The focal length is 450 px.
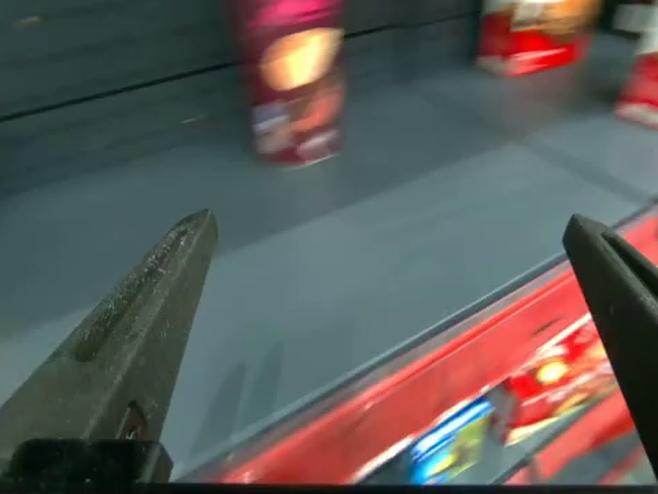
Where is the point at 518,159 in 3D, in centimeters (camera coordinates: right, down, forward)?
(13.9, -6.4, 32.5)

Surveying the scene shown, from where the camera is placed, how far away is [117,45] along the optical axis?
32.7cm

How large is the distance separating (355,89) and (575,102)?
0.198 meters

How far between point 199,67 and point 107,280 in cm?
19.1

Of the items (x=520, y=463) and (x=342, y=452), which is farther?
(x=520, y=463)

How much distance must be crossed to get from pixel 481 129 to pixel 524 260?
0.156 meters

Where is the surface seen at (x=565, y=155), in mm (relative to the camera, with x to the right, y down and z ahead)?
(175, -67, 325)

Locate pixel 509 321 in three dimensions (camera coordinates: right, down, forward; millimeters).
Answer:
(89, 37, 218)

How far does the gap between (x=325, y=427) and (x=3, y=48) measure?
308 millimetres

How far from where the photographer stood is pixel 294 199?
301 millimetres

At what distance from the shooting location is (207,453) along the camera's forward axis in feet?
0.584

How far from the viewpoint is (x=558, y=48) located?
0.463 meters

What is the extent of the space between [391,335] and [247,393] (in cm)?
7.0

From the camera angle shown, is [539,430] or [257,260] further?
[539,430]

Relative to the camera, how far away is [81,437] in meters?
0.066

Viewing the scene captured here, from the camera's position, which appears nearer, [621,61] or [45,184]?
[45,184]

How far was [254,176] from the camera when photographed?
1.065 ft

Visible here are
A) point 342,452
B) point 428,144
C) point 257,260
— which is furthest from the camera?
point 428,144

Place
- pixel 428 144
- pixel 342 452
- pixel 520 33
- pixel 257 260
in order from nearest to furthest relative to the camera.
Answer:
pixel 342 452
pixel 257 260
pixel 428 144
pixel 520 33

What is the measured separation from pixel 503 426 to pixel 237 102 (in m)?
0.464

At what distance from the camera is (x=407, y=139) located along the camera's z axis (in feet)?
1.163

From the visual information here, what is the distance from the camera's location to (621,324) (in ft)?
0.308

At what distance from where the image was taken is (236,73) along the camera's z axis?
0.376 metres
